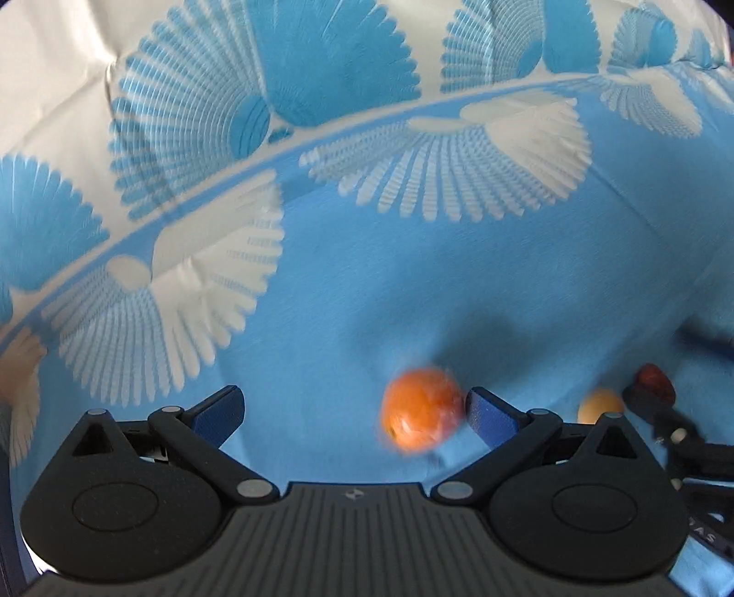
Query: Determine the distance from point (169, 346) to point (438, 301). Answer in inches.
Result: Roughly 7.3 inches in a straight line.
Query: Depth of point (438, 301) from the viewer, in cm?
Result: Roughly 19.3 centimeters from the viewpoint.
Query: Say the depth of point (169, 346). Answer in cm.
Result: It's 21.7 centimeters away.
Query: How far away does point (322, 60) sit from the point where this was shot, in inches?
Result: 8.6 inches.
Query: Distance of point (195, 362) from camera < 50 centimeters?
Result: yes
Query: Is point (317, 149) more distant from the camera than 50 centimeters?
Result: no
